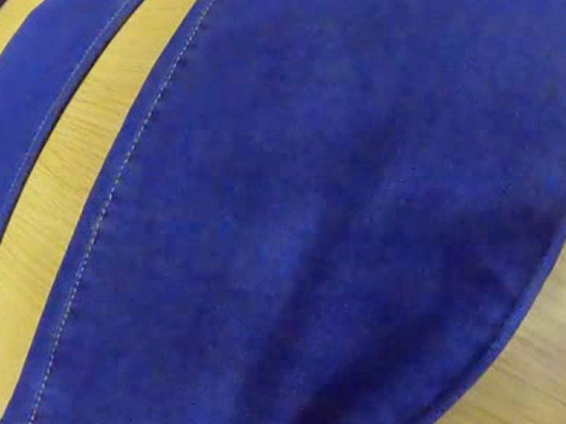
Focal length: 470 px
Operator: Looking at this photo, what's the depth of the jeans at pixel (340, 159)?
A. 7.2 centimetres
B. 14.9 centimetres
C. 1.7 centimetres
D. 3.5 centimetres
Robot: B
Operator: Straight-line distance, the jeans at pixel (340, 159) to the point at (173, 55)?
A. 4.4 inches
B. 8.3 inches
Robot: A
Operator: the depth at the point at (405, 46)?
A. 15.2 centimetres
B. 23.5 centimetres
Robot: A
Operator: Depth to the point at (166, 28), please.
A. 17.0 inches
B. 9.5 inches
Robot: B
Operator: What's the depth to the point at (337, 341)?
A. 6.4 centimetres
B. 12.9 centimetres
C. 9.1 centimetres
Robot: B
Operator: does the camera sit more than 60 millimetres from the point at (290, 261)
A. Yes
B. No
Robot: A
